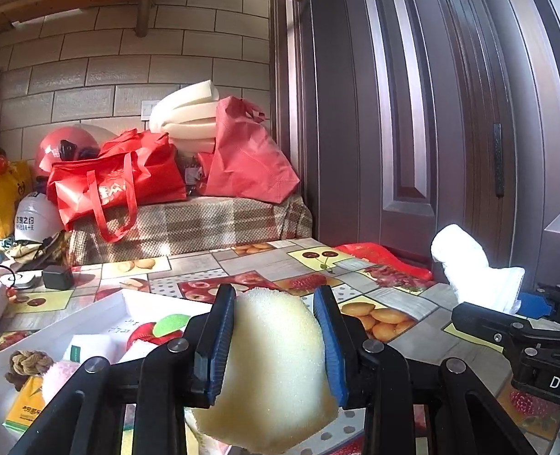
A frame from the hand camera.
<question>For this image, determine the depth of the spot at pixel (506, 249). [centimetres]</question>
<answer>That's 41.2 centimetres.</answer>
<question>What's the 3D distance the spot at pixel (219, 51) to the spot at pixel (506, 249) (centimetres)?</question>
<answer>Estimated: 123.9 centimetres.</answer>
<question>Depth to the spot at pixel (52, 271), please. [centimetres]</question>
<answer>41.5 centimetres, roughly.</answer>
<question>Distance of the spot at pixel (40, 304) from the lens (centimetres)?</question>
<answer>That's 34.6 centimetres.</answer>
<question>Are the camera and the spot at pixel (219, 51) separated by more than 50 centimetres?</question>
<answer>yep</answer>
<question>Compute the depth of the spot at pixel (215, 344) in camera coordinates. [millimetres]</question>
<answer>Roughly 79 millimetres.</answer>
